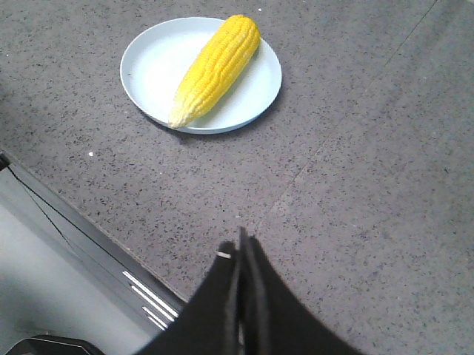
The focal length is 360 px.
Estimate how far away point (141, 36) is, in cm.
44.8
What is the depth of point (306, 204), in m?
0.359
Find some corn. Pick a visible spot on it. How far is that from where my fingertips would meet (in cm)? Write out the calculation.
Where the fingertips would meet: at (244, 268), depth ≈ 11.7 cm
Corn: at (227, 52), depth ≈ 40.6 cm
Ahead = object depth − fingertip depth = 40.6 − 11.7 = 28.9 cm
Right of the fingertips ≈ -1.1 cm
Down from the fingertips ≈ -16.2 cm
Total distance = √(ahead² + right² + down²) = √(28.9² + (-1.1)² + (-16.2)²) = 33.1 cm
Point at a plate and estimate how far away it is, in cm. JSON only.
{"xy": [157, 59], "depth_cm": 45.0}
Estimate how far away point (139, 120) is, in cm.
39.8
